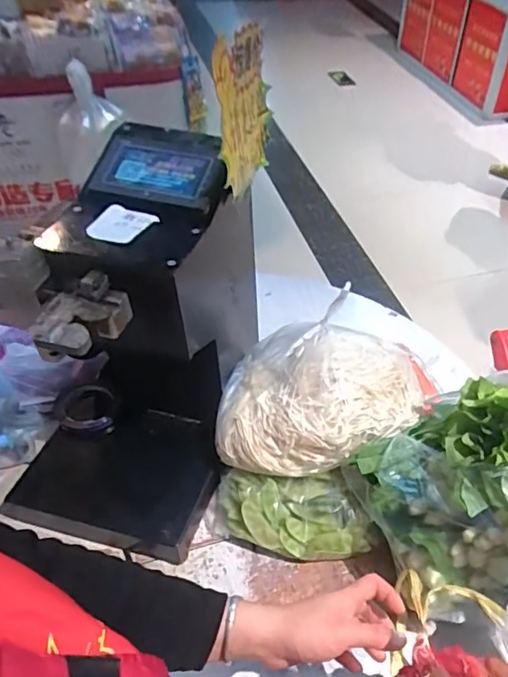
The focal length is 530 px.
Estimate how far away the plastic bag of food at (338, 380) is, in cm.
73.3
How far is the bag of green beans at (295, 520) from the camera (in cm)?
73.3
